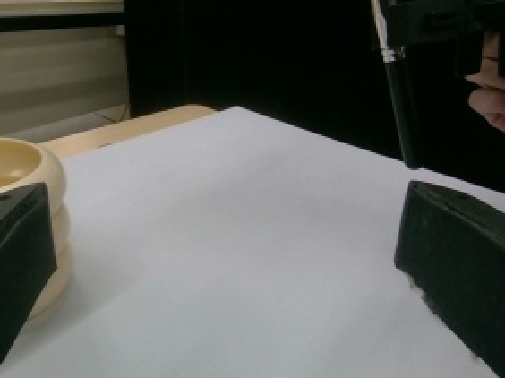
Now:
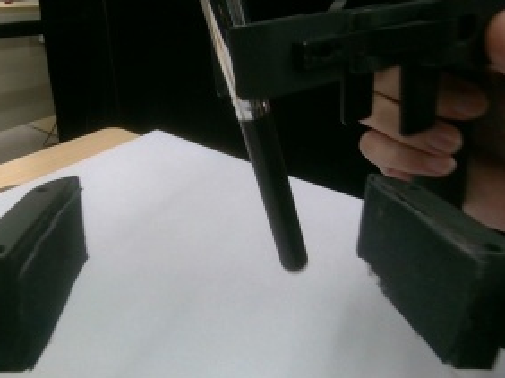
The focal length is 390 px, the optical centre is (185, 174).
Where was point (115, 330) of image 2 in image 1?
[212, 248]
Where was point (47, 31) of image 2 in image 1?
[128, 21]
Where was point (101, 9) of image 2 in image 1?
[178, 4]
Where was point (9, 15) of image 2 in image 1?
[94, 7]
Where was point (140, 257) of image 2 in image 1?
[229, 201]
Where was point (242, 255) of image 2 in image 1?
[320, 208]
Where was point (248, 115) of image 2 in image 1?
moved
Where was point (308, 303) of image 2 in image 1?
[383, 248]
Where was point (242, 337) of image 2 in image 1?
[322, 265]
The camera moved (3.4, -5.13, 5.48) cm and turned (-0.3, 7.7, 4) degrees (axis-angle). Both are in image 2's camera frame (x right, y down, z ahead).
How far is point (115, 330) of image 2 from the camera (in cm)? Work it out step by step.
In image 1: (212, 248)
Lens distortion: small
Without the rotation = (212, 248) rotated by (0.3, -7.7, -4) degrees = (165, 246)
Parallax in y = 246 - 330 = -84 px
Pixels from centre = 246 - 174 = 72 px
Depth = (focal length * move down - pixels from centre * move ahead) / parallax = (390 * (-5.13) - 72 * 5.48) / (-84) = (-2000.7 - 394.56) / (-84) = -2395.26 / (-84) = 28.5 cm
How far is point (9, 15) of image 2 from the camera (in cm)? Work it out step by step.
In image 1: (94, 7)
Lens distortion: small
Without the rotation = (94, 7) rotated by (0.3, -7.7, -4) degrees = (24, 6)
Parallax in x = 24 - 9 = 15 px
Pixels from centre = 24 - 185 = -161 px
Depth = (focal length * move right - pixels from centre * move ahead) / parallax = (390 * 3.4 - (-161) * 5.48) / 15 = (1326 - (-882.28)) / 15 = 2208.28 / 15 = 147.2 cm
